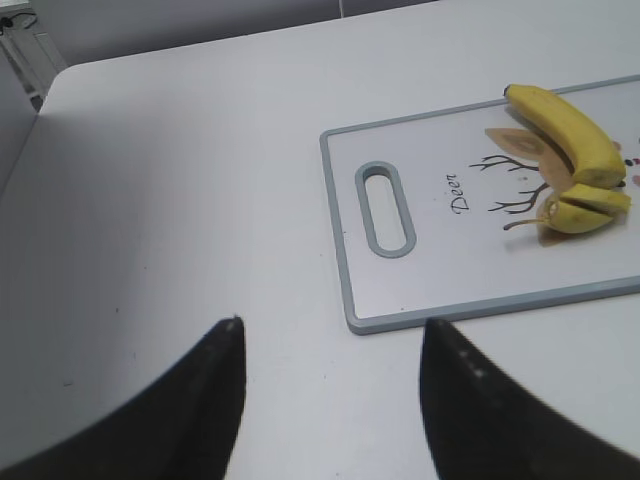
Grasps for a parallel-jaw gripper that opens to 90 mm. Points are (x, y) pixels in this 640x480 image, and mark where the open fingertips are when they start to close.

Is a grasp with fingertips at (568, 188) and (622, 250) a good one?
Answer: Yes

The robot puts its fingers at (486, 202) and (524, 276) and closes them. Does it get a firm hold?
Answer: No

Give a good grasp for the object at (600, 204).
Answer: [[557, 190], [602, 258]]

